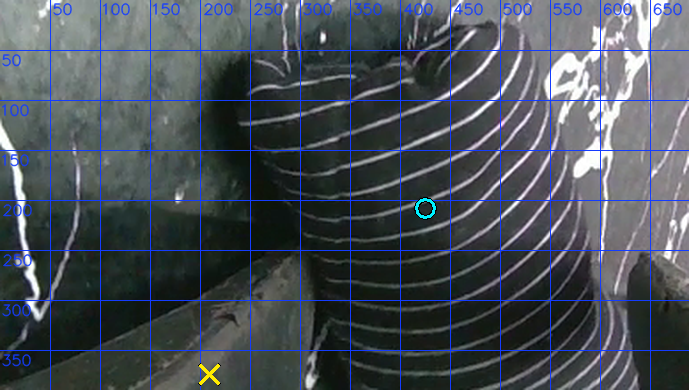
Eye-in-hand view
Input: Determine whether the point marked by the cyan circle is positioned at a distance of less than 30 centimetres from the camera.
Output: Yes.
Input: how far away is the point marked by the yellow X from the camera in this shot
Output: 10 centimetres.
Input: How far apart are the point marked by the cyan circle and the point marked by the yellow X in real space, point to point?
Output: 4 centimetres.
